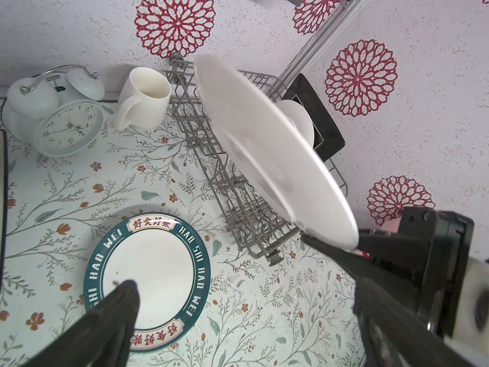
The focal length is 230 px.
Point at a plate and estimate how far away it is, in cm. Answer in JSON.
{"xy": [152, 250], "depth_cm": 35.9}
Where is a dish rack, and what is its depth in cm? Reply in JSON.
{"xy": [261, 230], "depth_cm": 51.6}
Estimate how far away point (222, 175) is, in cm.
53.3
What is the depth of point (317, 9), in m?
0.605
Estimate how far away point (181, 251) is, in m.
0.380
